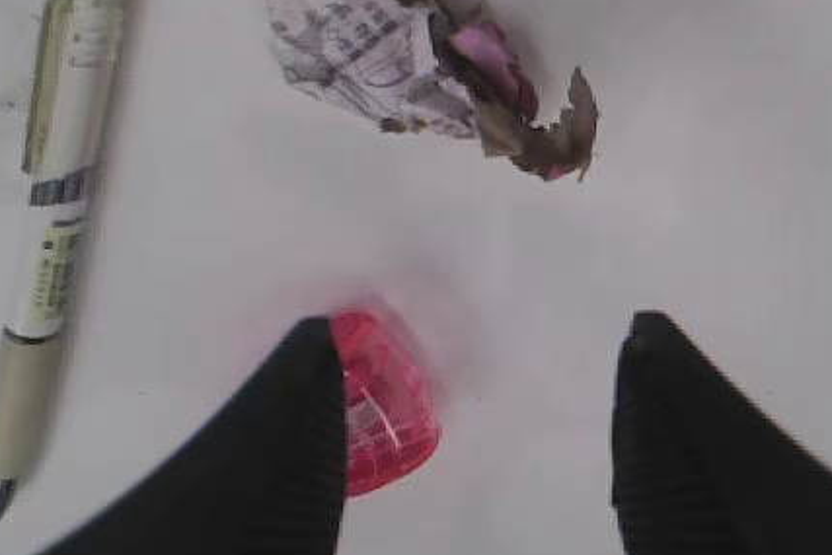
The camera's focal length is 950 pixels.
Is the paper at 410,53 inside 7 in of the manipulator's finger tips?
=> Yes
